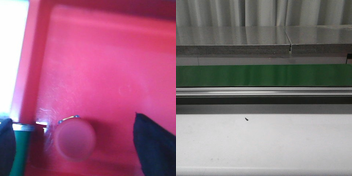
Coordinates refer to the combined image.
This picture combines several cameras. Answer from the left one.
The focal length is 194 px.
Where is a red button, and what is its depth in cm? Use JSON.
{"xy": [75, 139], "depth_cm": 17.5}
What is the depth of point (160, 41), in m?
0.27
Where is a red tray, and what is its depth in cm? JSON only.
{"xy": [113, 66], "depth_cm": 26.6}
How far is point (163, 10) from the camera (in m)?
0.25
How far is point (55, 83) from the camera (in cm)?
26.1
